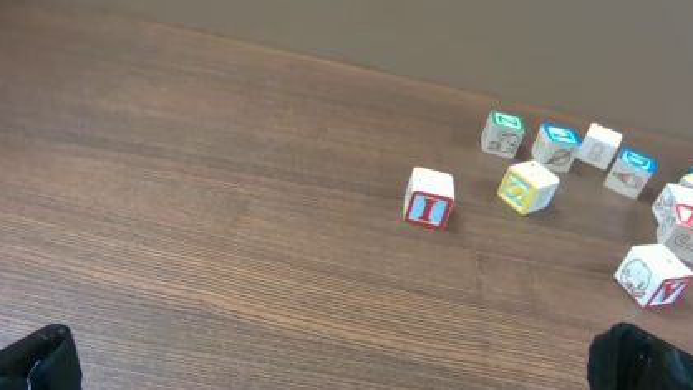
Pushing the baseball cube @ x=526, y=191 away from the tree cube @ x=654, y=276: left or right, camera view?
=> Left.
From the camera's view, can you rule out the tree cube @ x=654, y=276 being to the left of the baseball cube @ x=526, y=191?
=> Yes.
